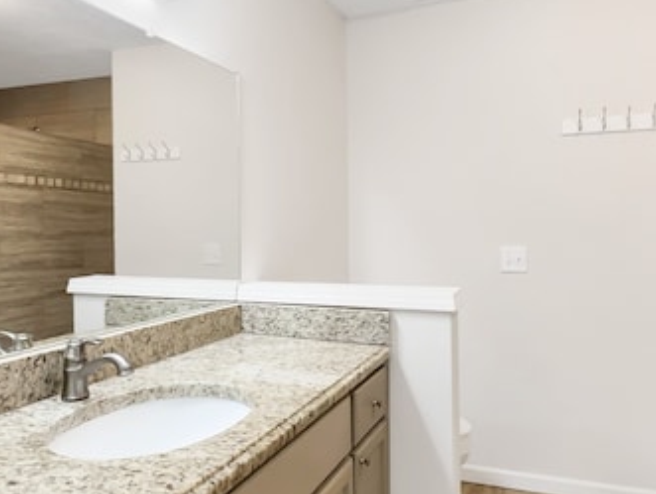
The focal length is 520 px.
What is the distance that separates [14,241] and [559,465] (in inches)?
95.2

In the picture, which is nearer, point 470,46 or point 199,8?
point 199,8

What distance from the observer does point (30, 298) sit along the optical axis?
124 cm

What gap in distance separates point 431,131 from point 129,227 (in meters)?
1.71

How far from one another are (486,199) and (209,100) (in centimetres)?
145

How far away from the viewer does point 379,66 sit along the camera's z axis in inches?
111

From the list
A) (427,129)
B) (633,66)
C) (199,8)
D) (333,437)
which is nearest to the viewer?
(333,437)

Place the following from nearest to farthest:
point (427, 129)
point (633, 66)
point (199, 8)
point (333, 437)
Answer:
point (333, 437) → point (199, 8) → point (633, 66) → point (427, 129)

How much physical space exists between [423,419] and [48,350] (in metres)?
1.03

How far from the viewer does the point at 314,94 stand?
2.55m

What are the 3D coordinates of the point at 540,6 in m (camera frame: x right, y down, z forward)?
(1.02, -1.15, 2.44)

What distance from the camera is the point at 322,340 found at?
1704mm

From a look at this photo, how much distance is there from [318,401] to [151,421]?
0.41 meters

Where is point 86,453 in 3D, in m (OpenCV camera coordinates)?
(-0.49, 0.42, 1.11)

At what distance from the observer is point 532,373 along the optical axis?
2.50 metres

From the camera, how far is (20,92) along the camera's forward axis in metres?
1.21

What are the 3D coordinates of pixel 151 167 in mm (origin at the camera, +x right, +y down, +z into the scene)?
(-515, -237, 1586)

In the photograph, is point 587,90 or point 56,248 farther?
point 587,90

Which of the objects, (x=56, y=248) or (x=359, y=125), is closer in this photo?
(x=56, y=248)

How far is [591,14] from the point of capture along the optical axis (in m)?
2.34

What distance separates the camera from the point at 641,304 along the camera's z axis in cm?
229

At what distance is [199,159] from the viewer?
1.78 metres

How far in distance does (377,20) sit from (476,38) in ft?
1.83
